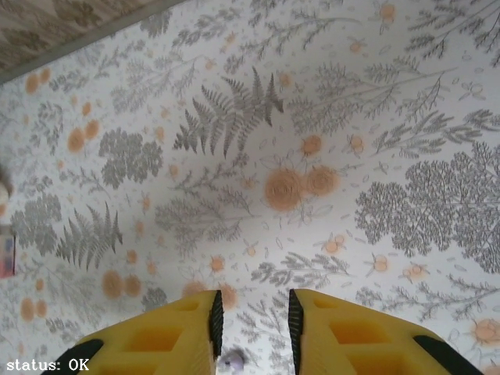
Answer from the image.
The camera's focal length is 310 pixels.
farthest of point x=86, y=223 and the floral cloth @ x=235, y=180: Point x=86, y=223
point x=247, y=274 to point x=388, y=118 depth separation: 53 mm
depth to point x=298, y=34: 336 mm
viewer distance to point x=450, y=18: 273 mm
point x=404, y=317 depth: 273 mm
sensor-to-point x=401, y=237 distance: 278 mm
